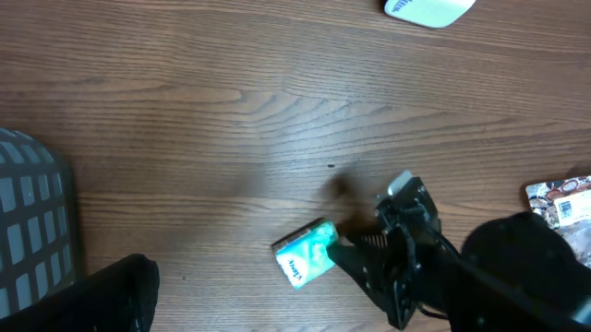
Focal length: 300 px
[INFO] jaw tip to the packet distance (centimeters): 25.5
